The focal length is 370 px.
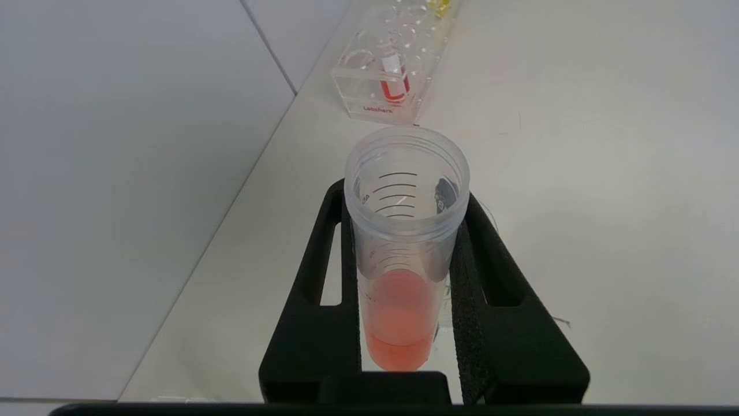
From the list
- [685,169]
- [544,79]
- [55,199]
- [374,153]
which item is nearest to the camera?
[374,153]

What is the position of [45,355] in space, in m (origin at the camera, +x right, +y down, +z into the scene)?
(-0.259, 0.121, 0.298)

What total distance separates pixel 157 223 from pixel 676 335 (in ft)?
1.47

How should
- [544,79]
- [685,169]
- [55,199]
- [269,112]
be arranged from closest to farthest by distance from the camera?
[55,199] < [685,169] < [544,79] < [269,112]

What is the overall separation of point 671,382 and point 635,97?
0.865ft

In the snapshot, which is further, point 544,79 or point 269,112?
point 269,112

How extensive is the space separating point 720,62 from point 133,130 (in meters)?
0.56

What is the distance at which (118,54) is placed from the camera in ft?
0.97

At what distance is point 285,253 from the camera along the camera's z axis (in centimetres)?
40.4

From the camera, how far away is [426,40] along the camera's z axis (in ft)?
1.37

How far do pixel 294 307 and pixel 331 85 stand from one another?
0.45 meters

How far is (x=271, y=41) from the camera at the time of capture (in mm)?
435

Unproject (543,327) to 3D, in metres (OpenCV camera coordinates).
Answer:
(0.034, 0.024, 0.072)

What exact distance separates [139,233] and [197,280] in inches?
3.80

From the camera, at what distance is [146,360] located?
0.38 meters

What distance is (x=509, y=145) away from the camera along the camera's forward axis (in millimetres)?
381

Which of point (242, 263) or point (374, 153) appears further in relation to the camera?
point (242, 263)

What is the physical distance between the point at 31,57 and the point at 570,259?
0.43 meters

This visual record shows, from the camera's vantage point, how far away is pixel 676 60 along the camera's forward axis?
1.237 feet

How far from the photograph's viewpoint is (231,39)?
0.39m

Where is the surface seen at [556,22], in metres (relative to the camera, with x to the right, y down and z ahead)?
(0.228, -0.217, 0.440)

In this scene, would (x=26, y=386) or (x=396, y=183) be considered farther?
(x=26, y=386)

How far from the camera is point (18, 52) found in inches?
9.59
